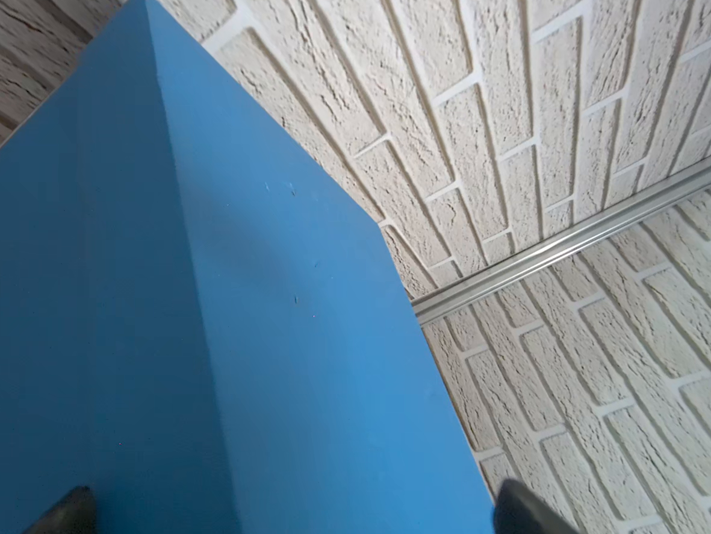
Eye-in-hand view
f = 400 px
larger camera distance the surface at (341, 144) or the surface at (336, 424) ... the surface at (341, 144)
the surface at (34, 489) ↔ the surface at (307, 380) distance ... 7.9 centimeters
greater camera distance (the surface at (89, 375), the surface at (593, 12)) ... the surface at (593, 12)
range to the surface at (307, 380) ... 12.6 centimeters
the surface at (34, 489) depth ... 9.7 centimeters
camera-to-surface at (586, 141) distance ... 54.4 centimeters
